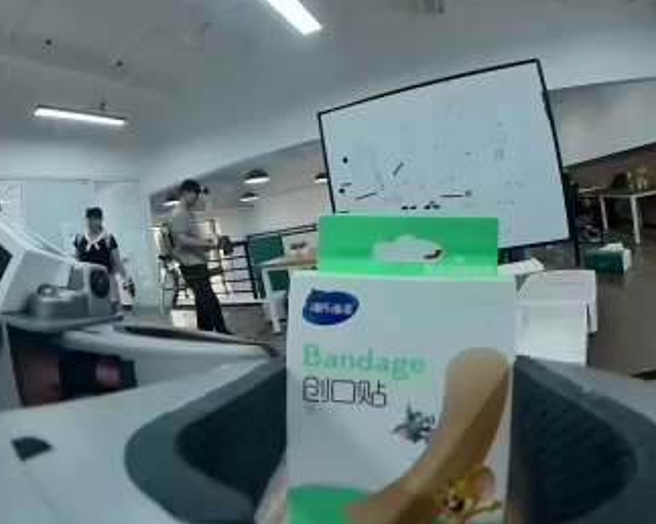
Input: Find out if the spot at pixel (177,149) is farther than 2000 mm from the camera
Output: Yes.
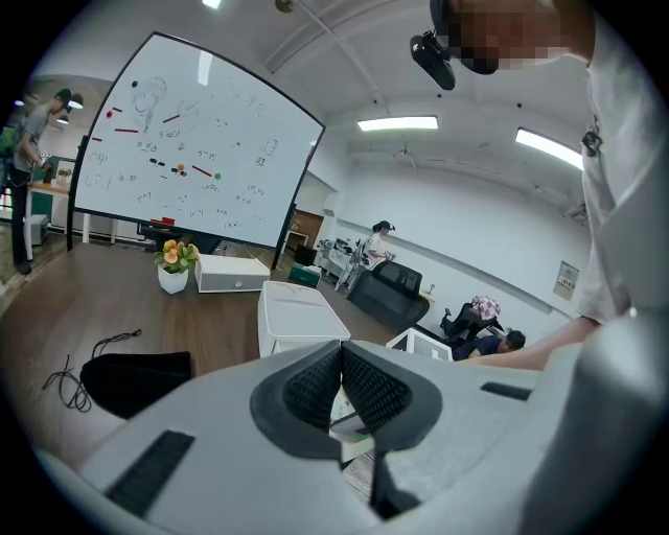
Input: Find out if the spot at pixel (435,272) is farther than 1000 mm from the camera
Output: Yes.
